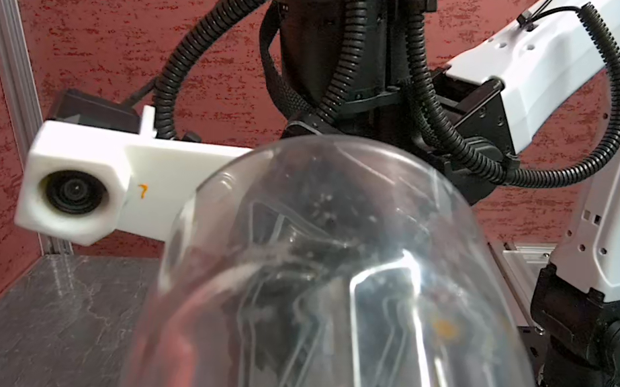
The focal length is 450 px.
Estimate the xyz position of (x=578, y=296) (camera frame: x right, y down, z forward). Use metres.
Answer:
(0.252, 0.090, 0.422)

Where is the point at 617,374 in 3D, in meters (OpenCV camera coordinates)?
(0.281, 0.154, 0.412)

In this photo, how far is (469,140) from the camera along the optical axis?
24.6 centimetres

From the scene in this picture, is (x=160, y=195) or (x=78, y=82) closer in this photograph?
(x=160, y=195)

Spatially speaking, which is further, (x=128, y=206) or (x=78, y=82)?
(x=78, y=82)

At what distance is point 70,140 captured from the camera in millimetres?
155

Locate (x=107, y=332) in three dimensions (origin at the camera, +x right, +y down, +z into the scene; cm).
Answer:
(-26.7, 17.1, 62.2)

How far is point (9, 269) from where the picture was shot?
0.749 meters

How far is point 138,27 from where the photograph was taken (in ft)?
2.276

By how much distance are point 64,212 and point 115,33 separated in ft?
2.054

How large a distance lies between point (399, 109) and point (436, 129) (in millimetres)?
22

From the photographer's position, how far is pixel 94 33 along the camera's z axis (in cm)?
70.2

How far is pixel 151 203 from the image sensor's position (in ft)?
0.559

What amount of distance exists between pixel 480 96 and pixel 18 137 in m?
0.755

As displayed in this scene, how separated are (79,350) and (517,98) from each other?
0.584 meters

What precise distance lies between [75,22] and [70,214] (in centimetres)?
65.3

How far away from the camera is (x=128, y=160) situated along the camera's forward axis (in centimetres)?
16.2

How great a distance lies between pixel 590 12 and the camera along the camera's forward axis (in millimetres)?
273

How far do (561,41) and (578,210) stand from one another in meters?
0.200

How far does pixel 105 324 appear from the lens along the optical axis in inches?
25.04
